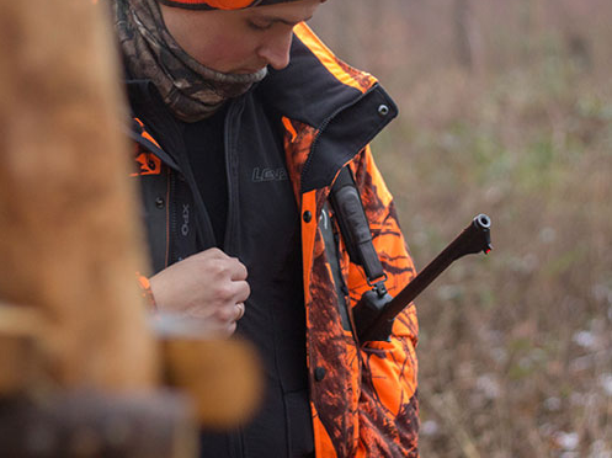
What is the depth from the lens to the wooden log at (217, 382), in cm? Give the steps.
Opposite edges: (164, 381), (263, 381)
True size across the line of sight ≈ 4.8 cm
Size in pixels = 263 - 164 = 99 px
Focal length ≈ 2130 px
Depth = focal length × true size / size in pixels = 2130 × 4.8 / 99 = 103.3 cm
